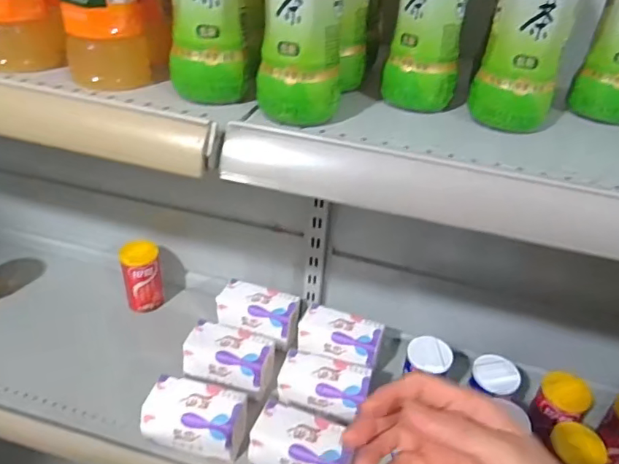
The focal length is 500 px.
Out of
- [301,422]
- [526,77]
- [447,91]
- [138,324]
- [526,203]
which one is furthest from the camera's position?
[138,324]

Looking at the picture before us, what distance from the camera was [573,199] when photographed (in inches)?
12.89

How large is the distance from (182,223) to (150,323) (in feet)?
0.662

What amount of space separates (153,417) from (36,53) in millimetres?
475

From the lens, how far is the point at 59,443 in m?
0.733

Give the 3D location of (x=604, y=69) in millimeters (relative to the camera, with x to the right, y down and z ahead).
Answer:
(264, -146, 445)

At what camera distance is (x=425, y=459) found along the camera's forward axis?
0.340 m

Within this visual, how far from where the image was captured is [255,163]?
1.209 feet

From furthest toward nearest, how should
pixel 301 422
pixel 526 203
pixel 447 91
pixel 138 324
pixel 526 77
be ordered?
pixel 138 324
pixel 301 422
pixel 447 91
pixel 526 77
pixel 526 203

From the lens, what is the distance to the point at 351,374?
744 mm

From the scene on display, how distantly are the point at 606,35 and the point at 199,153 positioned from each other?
37.0 cm

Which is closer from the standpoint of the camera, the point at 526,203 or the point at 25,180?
the point at 526,203

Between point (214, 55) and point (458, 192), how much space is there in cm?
21.8

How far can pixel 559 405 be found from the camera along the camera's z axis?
70.0cm

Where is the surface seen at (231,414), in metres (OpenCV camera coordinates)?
(-0.104, 0.245, 0.680)

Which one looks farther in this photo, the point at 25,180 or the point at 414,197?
the point at 25,180

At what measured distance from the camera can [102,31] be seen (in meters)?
0.410

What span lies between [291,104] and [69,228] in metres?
0.833

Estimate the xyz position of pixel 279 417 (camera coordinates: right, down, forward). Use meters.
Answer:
(-0.040, 0.250, 0.679)

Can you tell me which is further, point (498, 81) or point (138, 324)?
point (138, 324)

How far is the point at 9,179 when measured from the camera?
1027mm

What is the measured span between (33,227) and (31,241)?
1.24 inches

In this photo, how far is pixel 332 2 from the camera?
0.359 metres
